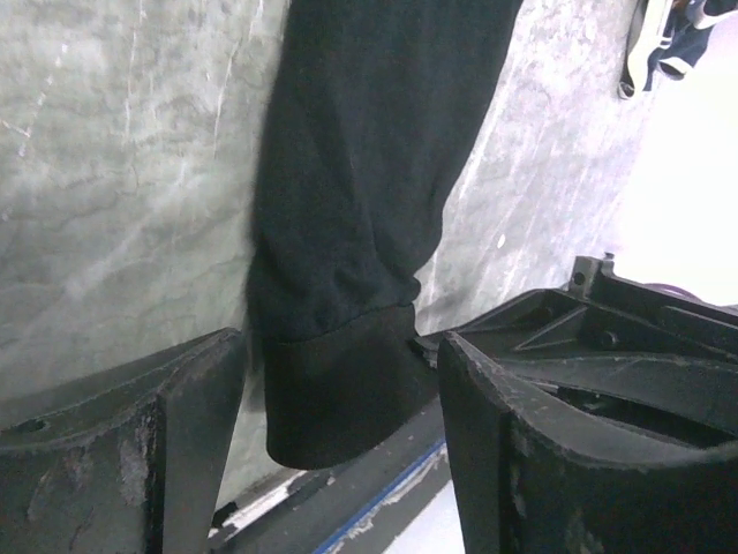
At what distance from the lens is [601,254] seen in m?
0.653

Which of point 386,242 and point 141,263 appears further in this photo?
point 386,242

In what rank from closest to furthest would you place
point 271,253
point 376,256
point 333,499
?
point 271,253 < point 376,256 < point 333,499

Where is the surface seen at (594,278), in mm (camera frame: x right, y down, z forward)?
(100, 1, 224)

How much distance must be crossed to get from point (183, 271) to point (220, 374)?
0.092 feet

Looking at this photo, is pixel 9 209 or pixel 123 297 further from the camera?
pixel 123 297

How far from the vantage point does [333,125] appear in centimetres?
14.1

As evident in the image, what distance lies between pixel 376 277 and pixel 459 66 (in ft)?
0.268

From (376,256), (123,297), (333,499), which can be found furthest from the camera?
(333,499)

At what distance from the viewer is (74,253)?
103 mm

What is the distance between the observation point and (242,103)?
4.92 inches

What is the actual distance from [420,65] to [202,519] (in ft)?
0.477

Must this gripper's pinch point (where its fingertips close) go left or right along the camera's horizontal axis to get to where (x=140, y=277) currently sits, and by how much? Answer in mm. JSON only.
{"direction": "left", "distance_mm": 45}

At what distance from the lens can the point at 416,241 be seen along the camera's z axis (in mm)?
192

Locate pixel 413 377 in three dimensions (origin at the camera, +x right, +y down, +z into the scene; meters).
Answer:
(0.017, 0.038, 0.189)

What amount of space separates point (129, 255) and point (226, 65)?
0.166 feet

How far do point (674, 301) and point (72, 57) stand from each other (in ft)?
0.695

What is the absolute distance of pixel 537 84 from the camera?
0.931ft

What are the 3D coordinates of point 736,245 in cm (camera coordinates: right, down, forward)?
(46.3, -4.0, 63.4)

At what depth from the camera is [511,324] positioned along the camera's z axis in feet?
0.710

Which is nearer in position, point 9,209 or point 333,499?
point 9,209

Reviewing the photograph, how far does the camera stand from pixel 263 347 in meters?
0.158

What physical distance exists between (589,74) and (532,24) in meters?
0.131

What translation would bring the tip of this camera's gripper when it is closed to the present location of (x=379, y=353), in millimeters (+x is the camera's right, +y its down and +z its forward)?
(14, 9, 29)

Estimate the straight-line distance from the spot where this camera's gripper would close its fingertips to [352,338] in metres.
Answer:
0.019

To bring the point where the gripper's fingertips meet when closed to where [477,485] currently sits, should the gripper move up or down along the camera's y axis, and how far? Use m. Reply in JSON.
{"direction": "down", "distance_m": 0.023}

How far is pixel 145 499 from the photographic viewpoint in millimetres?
83
